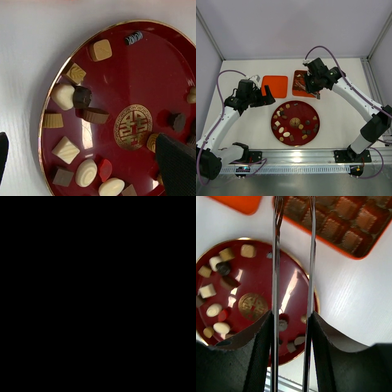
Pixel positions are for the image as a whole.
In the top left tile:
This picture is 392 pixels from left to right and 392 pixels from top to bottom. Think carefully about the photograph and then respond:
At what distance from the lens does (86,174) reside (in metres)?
0.321

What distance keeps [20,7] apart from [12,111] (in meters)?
0.118

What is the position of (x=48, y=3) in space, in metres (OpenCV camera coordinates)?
(-0.058, -0.110, 0.284)

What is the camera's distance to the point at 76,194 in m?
0.328

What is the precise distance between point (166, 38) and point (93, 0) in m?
0.124

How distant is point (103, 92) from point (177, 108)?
0.474 feet

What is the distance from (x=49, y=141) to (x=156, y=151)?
0.181m

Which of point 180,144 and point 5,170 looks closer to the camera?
point 180,144

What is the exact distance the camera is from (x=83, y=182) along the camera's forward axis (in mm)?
322

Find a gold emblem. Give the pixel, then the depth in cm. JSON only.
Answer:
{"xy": [133, 126], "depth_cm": 36.2}

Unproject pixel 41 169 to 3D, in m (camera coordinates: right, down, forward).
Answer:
(-0.066, 0.084, 0.277)

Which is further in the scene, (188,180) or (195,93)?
(195,93)

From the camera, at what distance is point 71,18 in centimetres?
30.0

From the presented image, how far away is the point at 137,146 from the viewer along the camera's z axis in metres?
0.371

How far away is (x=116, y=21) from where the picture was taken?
0.331 m

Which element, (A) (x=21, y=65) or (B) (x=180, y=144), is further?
(A) (x=21, y=65)

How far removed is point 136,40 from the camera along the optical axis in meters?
0.338

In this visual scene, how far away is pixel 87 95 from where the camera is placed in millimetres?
295
